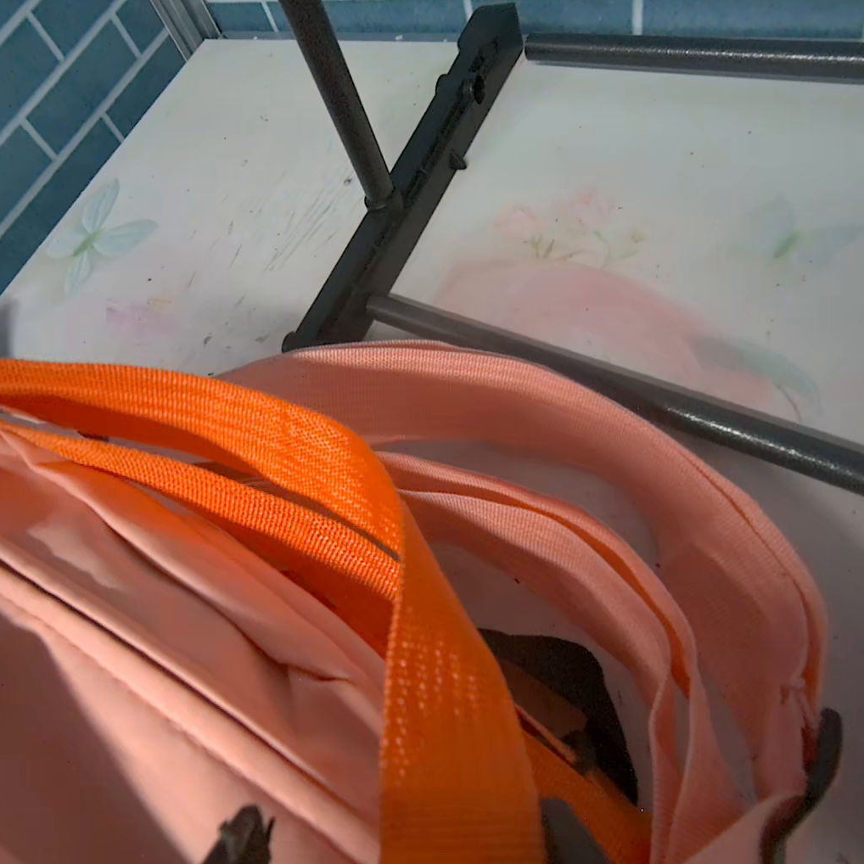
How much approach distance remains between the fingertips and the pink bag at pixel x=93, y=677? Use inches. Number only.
1.5
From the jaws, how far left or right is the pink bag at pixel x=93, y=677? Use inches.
2.7 to the left
